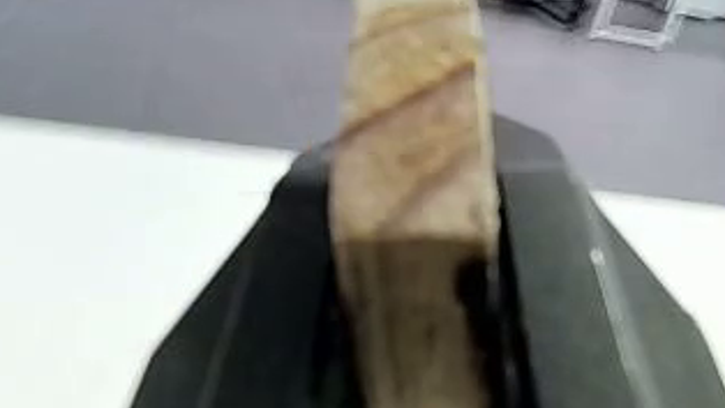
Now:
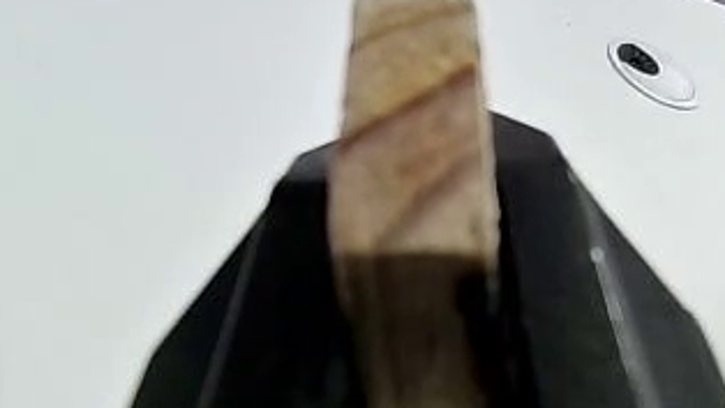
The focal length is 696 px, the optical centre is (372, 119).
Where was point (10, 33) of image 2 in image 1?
out of view
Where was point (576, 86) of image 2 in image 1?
hidden
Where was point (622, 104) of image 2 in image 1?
hidden
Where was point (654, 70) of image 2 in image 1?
hidden
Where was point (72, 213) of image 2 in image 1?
out of view
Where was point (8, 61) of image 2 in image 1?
out of view
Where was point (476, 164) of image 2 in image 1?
on the gripper
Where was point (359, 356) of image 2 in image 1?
on the gripper
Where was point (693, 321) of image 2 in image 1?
on the gripper
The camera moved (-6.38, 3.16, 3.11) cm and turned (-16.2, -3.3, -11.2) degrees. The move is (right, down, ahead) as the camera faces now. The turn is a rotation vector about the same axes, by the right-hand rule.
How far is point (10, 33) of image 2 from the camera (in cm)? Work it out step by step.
Match in image 1: out of view, so can't triangulate
Depth by eye ≈ 26.0 cm
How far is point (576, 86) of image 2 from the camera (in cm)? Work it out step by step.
Match in image 1: hidden, so can't triangulate
Depth by eye ≈ 40.4 cm
